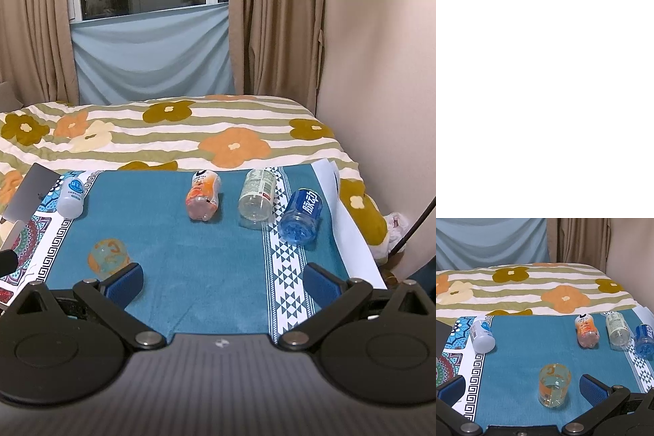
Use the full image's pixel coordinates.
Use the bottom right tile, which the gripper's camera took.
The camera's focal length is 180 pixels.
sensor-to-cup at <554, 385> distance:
0.31 metres
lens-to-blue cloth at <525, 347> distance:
0.49 metres
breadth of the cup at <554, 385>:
0.05 metres
